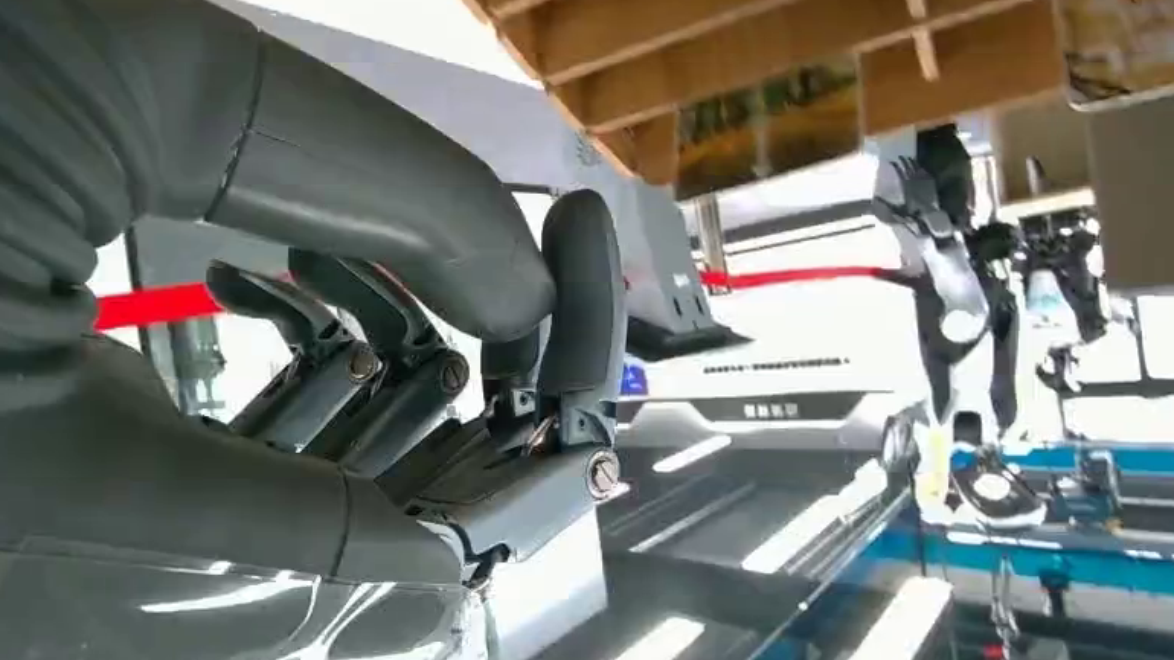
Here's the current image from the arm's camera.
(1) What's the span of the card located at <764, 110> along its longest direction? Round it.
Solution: 5 cm.
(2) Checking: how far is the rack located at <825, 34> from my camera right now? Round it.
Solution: 18 cm.
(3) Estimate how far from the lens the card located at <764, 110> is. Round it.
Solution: 19 cm.
